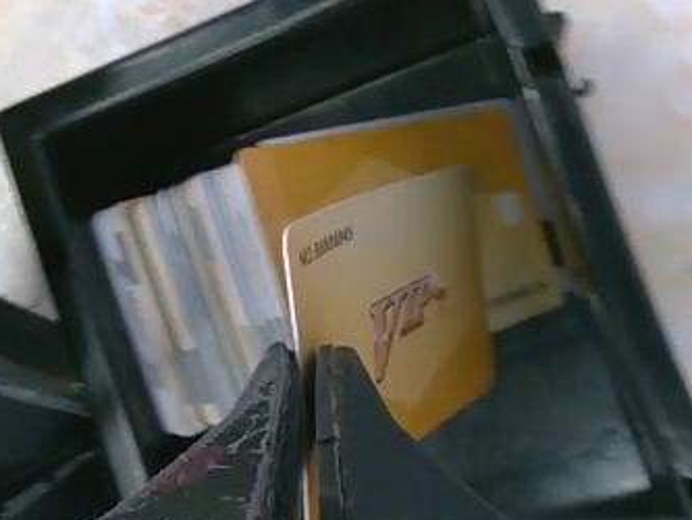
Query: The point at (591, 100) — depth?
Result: approximately 24.8 cm
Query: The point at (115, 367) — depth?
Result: approximately 19.6 cm
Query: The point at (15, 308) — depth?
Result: approximately 25.2 cm
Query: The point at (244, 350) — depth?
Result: approximately 19.7 cm
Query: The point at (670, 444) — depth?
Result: approximately 17.7 cm
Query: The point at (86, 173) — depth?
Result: approximately 20.3 cm
